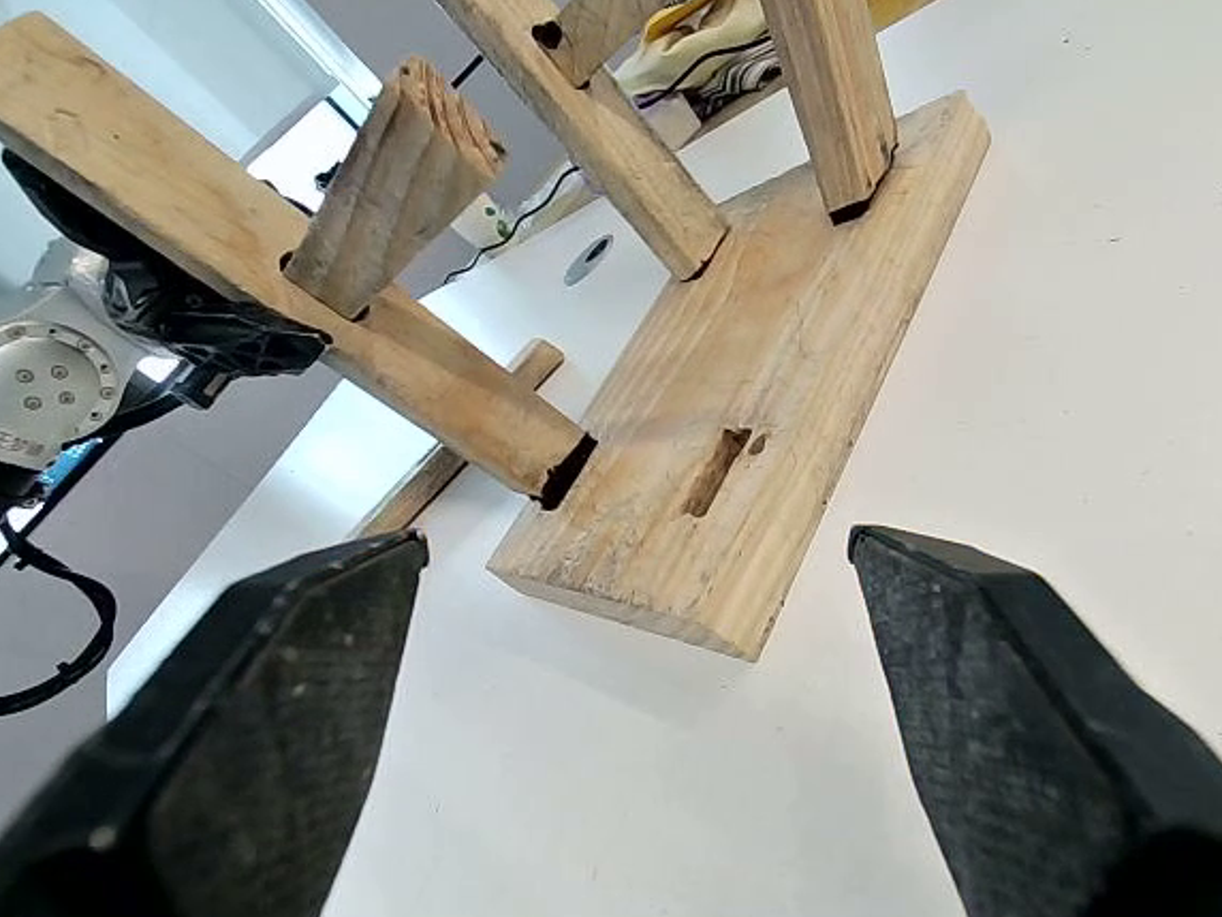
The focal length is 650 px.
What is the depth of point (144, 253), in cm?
22.7
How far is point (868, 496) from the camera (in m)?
0.182
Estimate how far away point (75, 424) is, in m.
0.300
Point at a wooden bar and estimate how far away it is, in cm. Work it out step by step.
Position in the image: (594, 120)
Opposite edges: (558, 138), (617, 88)
Apparent span = sqrt((617 - 558)^2 + (138 - 88)^2) = 77 px
Real span ≈ 3.2 cm
Depth = focal length * real span / apparent span = 650 * 3.2 / 77 = 27.0 cm
